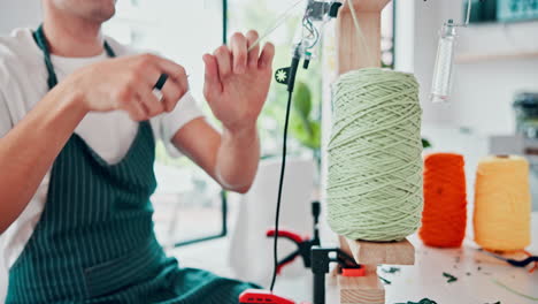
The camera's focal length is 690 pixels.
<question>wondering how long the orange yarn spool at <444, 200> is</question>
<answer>around 18.8 cm</answer>
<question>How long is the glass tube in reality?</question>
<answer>Best guess, 12.7 cm.</answer>
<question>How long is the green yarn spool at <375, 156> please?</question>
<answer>It measures roughly 23.6 cm.</answer>
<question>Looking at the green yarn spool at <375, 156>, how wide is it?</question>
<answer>About 12.8 cm across.</answer>
